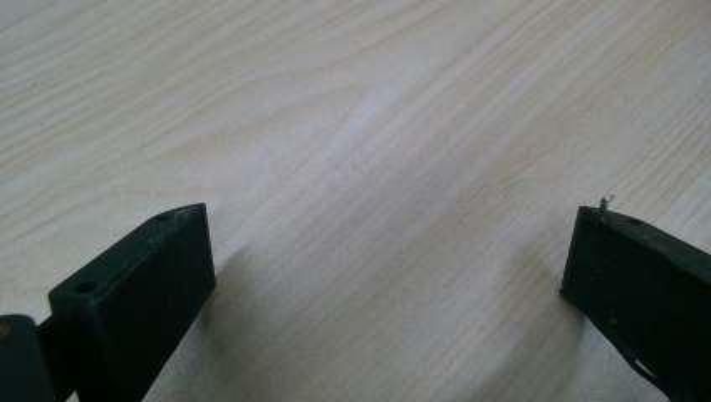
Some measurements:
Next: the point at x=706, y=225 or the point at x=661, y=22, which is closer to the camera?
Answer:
The point at x=706, y=225
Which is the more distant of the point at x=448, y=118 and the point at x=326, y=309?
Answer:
The point at x=448, y=118
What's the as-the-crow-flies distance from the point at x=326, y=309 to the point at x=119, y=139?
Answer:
90 mm
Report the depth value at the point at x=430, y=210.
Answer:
110 mm
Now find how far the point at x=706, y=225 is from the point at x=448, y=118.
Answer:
81 mm
